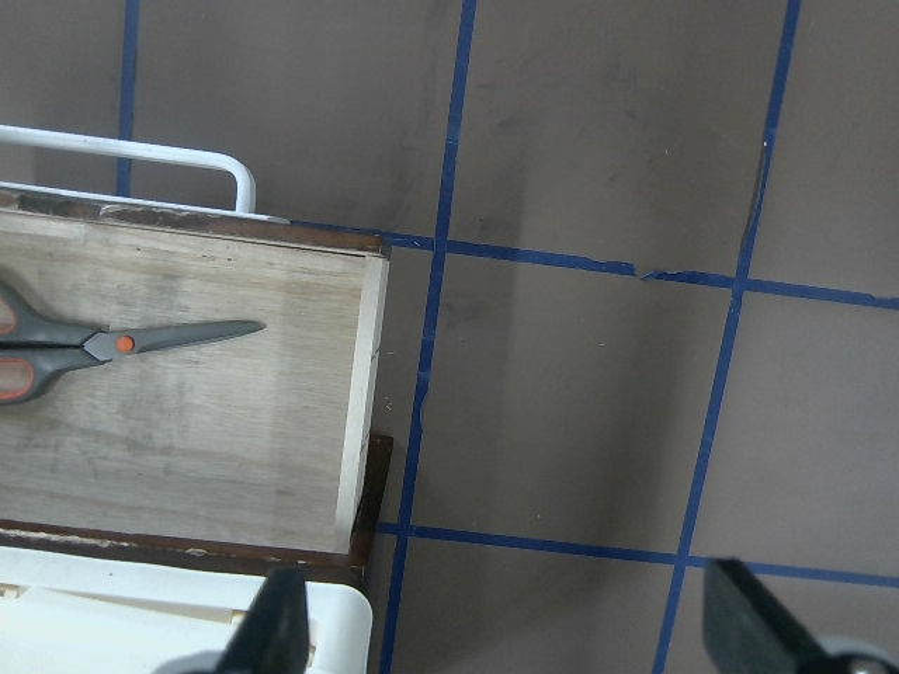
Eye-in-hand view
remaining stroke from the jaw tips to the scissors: 21.9 centimeters
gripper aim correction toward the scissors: 25.0 centimeters to the left / 3.1 centimeters up
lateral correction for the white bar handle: left
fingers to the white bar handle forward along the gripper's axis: 20.4 centimeters
